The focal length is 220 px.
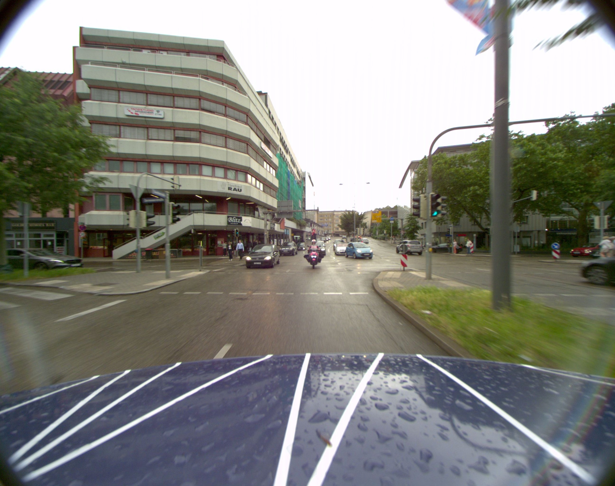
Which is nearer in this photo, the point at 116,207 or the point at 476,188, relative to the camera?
the point at 116,207

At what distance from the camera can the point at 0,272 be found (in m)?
9.32

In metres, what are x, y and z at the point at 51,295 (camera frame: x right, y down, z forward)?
(-8.34, 1.62, 7.01)

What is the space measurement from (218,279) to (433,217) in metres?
8.95

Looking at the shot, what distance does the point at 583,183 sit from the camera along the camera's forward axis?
67.2 ft

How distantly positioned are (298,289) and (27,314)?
22.7ft

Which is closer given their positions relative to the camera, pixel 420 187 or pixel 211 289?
pixel 211 289

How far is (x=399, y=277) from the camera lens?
9400mm

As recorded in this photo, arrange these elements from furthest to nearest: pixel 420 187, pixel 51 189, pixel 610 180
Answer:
1. pixel 420 187
2. pixel 610 180
3. pixel 51 189

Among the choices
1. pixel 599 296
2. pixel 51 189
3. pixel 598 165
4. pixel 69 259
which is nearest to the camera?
pixel 599 296

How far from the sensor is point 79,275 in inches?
407

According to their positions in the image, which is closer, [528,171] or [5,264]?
[5,264]

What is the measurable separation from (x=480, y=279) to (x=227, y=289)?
391 inches

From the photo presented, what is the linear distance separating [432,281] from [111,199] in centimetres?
2858

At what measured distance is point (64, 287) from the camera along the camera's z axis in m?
7.92

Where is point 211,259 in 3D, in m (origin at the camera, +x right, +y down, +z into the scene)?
(-9.98, 1.48, 22.29)

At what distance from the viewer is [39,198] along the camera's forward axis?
10.6m

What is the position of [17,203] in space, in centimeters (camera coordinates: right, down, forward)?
(-1178, -168, 873)

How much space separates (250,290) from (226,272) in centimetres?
480

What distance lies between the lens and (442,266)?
13333mm

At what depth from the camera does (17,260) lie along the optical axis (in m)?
11.5

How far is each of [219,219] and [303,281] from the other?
17.7 meters

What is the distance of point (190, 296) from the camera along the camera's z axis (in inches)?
265
